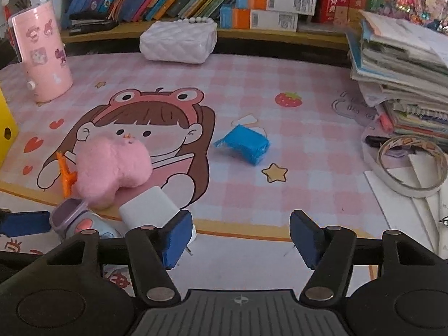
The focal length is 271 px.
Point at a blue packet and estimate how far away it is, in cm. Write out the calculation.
Pixel: (244, 146)
Edge pixels: (227, 134), (264, 153)
Size in pixels = √((264 − 227)² + (153 − 134)²) = 42 px
True size ≈ 4.2 cm
Depth = focal length × true size / size in pixels = 271 × 4.2 / 42 = 27.1 cm
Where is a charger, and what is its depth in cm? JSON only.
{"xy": [150, 211], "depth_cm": 19.8}
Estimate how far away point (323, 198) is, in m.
0.241
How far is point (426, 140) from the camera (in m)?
0.264
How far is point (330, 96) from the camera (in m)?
0.374
